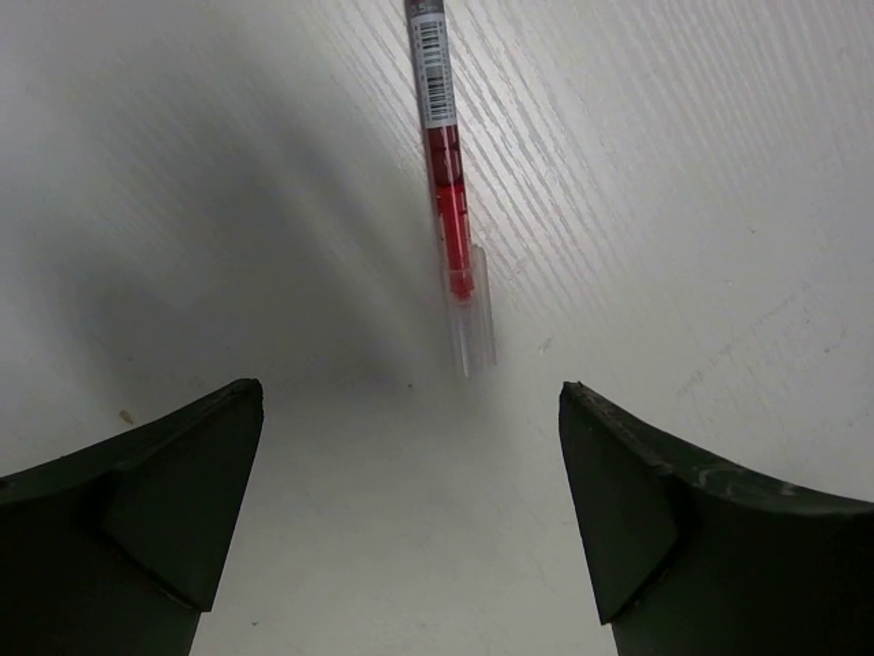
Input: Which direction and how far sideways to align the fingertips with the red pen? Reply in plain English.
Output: About 1.8 centimeters to the right.
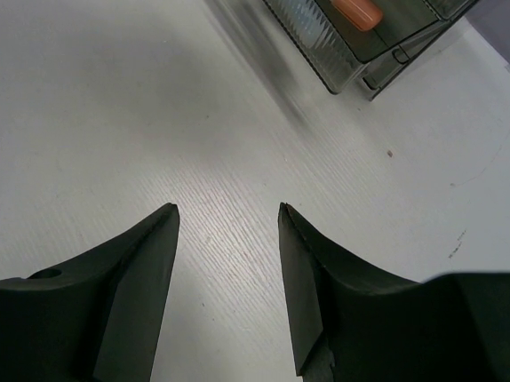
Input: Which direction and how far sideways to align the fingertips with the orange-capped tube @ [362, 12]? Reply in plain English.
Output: About 11.0 centimeters to the right.
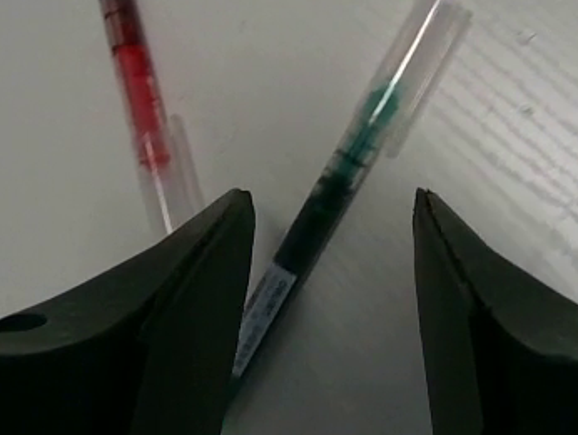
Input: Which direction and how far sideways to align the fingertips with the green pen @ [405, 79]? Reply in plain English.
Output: About 1.8 centimeters to the right.
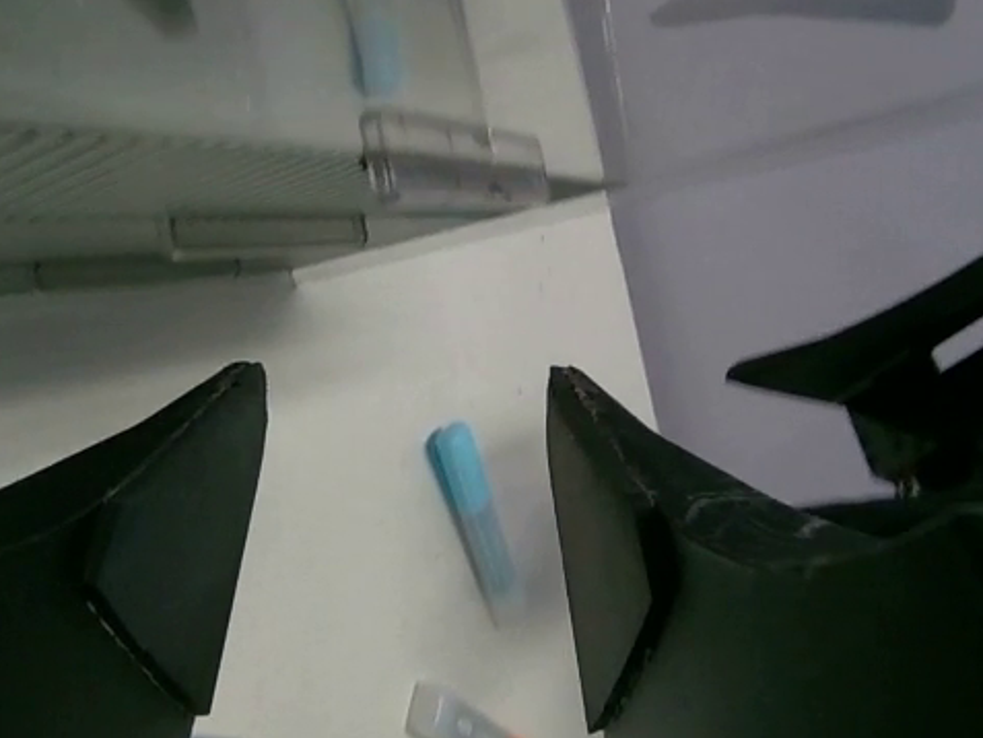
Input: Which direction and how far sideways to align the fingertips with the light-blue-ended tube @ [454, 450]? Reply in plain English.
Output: About 1.6 centimeters to the right.
